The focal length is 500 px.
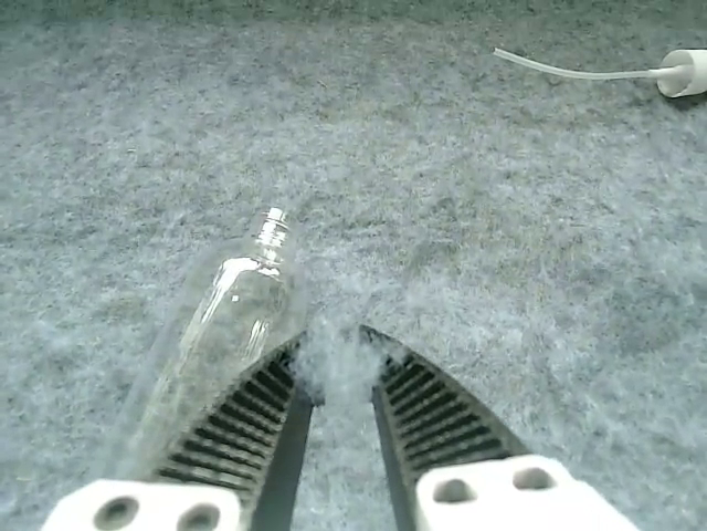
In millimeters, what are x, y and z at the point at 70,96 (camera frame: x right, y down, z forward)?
(-134, -79, 236)

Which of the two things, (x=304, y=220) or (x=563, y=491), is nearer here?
(x=563, y=491)

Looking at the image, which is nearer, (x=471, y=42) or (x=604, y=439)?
(x=604, y=439)

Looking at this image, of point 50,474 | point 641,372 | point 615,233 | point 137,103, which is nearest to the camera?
point 50,474

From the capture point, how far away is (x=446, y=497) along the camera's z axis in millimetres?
78

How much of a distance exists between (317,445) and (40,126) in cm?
18.8

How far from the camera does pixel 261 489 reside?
3.29 inches

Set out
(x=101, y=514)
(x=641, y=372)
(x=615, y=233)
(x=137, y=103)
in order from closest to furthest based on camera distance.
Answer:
1. (x=101, y=514)
2. (x=641, y=372)
3. (x=615, y=233)
4. (x=137, y=103)

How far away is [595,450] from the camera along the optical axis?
0.554 ft

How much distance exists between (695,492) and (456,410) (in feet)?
0.400

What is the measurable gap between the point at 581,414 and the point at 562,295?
46 millimetres

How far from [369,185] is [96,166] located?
0.118 m

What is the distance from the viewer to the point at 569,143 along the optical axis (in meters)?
0.241

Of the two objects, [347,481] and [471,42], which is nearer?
[347,481]

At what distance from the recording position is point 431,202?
21.7cm

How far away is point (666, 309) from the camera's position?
0.198m

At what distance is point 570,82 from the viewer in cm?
26.4

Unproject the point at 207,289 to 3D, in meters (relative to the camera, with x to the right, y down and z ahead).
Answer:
(-0.055, 0.009, 0.189)

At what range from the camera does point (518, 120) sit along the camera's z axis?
0.809ft

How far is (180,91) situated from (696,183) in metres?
0.248

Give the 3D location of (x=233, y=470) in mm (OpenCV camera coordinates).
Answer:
(-21, 36, 88)

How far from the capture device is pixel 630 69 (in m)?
0.273

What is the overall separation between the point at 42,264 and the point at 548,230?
0.670ft
